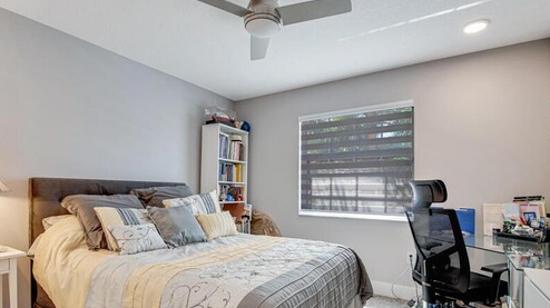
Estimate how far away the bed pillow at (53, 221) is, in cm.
239.5
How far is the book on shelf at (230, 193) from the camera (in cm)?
424.2
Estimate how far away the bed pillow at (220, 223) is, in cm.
281.1
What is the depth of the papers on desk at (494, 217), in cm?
271.1
